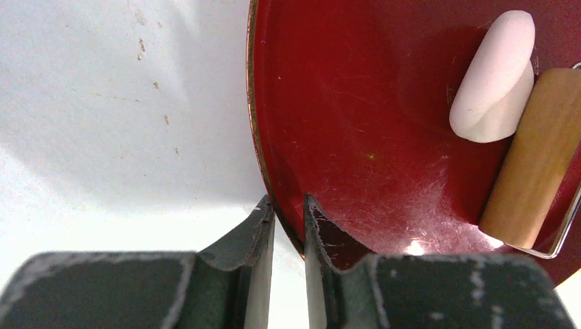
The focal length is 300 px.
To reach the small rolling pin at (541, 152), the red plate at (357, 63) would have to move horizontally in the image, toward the right.
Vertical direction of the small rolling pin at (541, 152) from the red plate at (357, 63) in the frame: down
